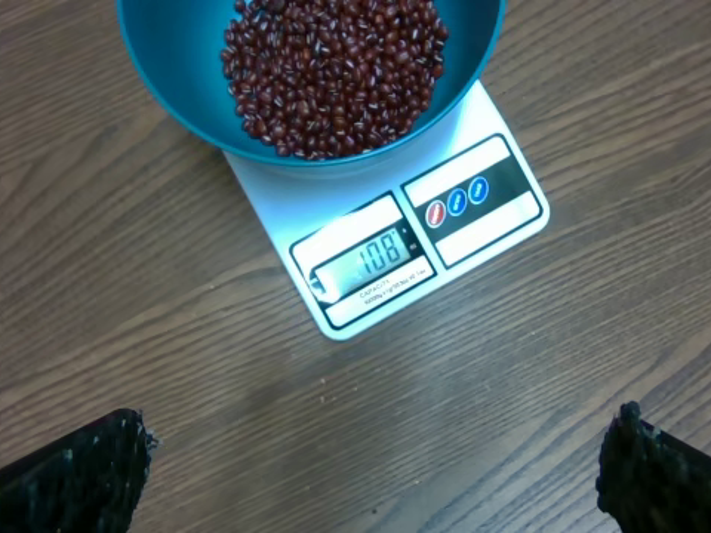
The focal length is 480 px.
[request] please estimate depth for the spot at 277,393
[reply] about 0.287 m
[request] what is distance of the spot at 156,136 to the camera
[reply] about 0.310 m
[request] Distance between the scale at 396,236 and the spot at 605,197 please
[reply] about 0.135 m
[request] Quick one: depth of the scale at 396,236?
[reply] about 0.275 m
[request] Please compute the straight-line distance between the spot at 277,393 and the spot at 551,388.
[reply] about 0.162 m
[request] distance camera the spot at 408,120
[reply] about 0.257 m
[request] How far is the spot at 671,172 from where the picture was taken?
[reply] about 0.290 m
